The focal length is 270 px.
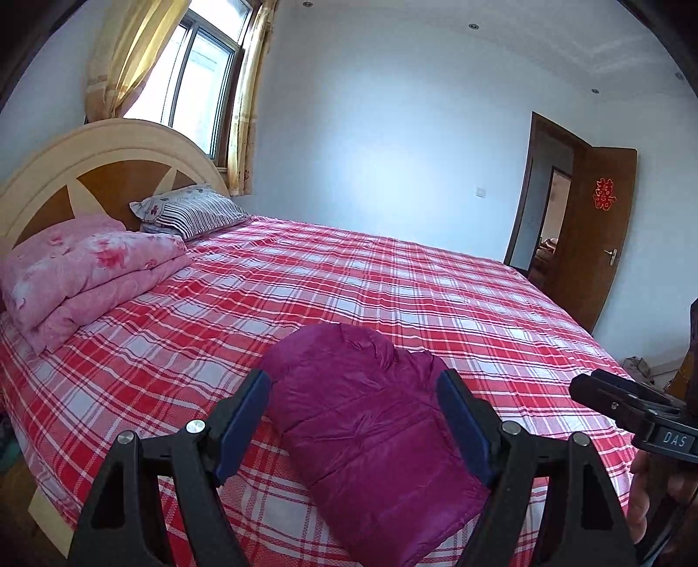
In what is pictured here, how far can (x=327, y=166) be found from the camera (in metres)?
2.076

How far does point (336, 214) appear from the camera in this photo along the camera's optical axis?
223.6 centimetres

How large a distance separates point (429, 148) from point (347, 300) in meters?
1.967

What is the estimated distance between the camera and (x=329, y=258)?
93.7 cm

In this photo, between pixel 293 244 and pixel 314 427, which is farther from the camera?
pixel 293 244

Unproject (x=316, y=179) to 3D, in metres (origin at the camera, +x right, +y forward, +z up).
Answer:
(-0.274, 2.121, 1.010)

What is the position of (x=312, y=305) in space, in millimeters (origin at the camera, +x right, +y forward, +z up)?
(-82, 605, -16)

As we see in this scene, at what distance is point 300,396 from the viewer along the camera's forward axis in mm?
273

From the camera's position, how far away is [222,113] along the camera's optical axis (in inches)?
53.70

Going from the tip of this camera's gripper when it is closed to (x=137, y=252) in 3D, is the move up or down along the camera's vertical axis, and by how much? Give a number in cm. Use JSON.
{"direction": "up", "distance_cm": 15.0}

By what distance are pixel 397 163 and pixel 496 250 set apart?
48.86 inches

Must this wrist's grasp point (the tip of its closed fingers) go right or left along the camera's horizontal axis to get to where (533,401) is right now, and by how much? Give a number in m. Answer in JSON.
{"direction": "right", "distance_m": 0.317}

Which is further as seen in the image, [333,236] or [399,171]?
[399,171]

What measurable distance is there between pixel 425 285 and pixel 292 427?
0.654 metres

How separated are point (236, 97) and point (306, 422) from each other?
1.966m

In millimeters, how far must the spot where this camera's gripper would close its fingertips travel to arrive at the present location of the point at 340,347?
210

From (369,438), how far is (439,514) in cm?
9.7

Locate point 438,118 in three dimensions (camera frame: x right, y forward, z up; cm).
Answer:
(77.2, 186.5, 155.4)

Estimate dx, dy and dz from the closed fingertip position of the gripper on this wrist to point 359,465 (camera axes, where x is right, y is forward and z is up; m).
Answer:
(0.009, 0.069, -0.107)

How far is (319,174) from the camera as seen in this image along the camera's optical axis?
6.906 feet

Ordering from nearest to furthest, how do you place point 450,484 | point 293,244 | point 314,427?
point 450,484
point 314,427
point 293,244

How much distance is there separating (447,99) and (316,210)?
157.4cm

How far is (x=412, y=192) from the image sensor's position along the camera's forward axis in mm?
2137

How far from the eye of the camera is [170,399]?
11.60 inches

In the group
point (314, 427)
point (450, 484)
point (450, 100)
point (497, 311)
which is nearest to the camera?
point (450, 484)

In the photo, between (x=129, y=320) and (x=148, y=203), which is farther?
(x=148, y=203)

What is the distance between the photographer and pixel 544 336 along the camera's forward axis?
1.953ft
